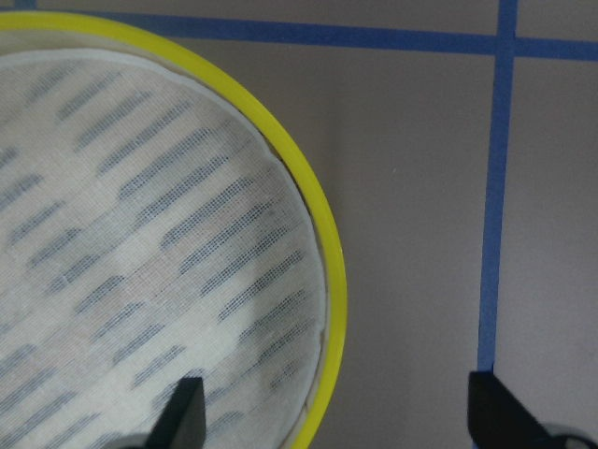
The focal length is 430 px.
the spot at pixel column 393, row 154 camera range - 22 centimetres
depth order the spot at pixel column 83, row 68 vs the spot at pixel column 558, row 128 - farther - the spot at pixel column 558, row 128
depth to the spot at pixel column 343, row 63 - 21 centimetres
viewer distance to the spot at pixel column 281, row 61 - 21 centimetres
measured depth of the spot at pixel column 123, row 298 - 20 centimetres
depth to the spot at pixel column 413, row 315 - 23 centimetres
